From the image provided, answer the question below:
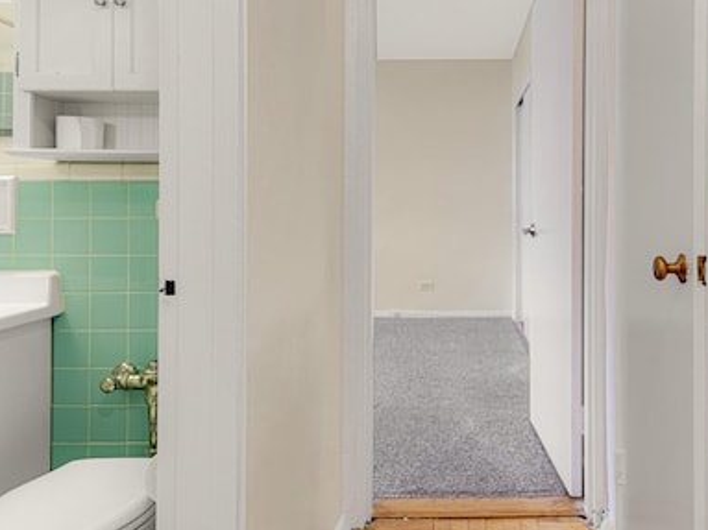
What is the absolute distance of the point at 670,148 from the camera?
130 cm

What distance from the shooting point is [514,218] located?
240 inches

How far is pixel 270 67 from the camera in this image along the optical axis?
1.31m

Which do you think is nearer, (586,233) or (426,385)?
(586,233)

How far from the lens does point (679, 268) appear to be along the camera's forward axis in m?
1.22

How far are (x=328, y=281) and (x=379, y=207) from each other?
4384mm

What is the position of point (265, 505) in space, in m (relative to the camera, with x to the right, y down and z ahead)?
(-0.17, 0.47, 1.34)

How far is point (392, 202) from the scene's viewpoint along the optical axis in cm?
628

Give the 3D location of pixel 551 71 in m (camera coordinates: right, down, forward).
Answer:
(0.81, -0.80, 2.54)

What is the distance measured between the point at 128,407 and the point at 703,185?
178 cm

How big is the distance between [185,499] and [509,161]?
5.42 metres

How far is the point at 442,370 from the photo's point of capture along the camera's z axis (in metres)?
4.22

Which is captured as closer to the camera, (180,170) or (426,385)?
(180,170)

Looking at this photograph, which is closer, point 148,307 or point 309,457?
point 309,457

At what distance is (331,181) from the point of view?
1969mm

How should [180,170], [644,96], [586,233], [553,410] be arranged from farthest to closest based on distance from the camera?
[553,410]
[586,233]
[644,96]
[180,170]

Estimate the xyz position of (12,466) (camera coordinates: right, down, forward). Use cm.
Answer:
(-94, 56, 201)

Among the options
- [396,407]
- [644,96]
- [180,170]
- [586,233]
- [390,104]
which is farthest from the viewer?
[390,104]

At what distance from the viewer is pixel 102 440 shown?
2.17m

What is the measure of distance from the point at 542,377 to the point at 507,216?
11.9 feet

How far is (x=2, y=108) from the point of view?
2.11 metres

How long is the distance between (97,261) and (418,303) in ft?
14.7

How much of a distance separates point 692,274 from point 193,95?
0.97 meters
